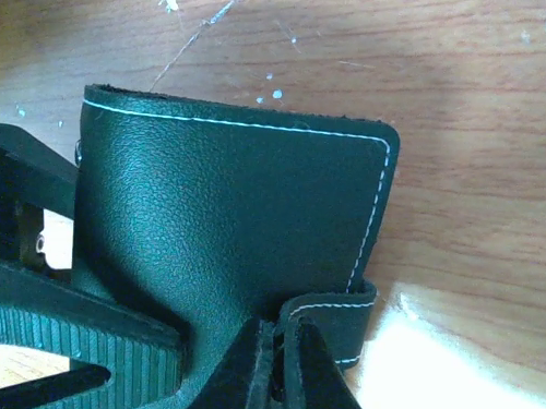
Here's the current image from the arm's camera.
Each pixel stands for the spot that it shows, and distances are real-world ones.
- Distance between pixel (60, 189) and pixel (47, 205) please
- 0.7 centimetres.
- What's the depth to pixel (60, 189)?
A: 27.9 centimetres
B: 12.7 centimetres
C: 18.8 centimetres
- B
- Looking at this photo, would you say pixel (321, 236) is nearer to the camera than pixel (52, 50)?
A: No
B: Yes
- B
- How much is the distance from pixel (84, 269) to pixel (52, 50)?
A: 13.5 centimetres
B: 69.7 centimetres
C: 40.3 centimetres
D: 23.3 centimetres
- A
